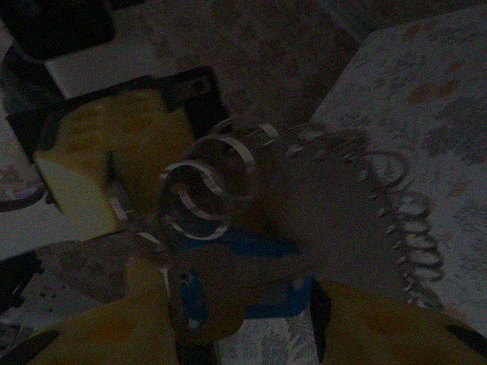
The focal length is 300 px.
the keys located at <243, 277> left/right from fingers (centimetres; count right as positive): -0.2
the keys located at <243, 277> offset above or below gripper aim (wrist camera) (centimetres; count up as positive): +0.8
